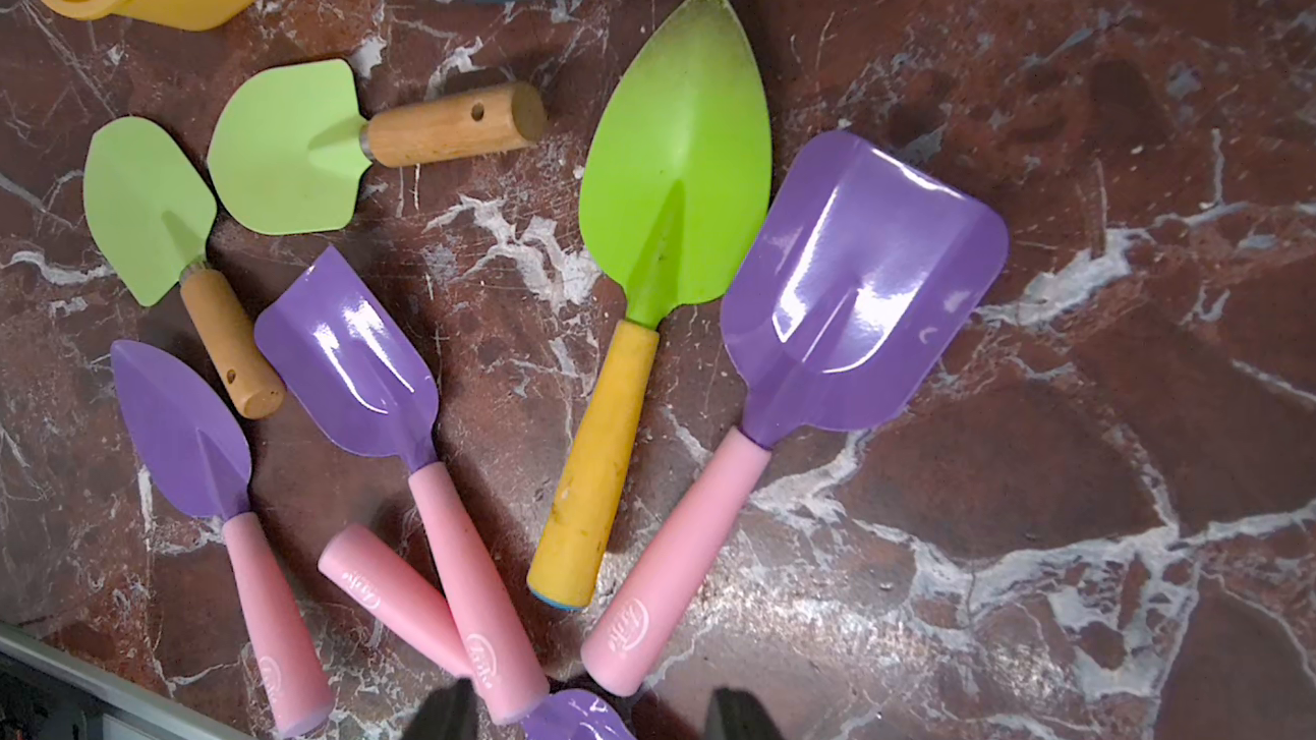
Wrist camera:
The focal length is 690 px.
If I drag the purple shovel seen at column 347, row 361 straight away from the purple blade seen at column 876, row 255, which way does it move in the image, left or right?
Left.
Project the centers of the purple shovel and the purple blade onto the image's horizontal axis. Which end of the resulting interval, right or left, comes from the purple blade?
Right.
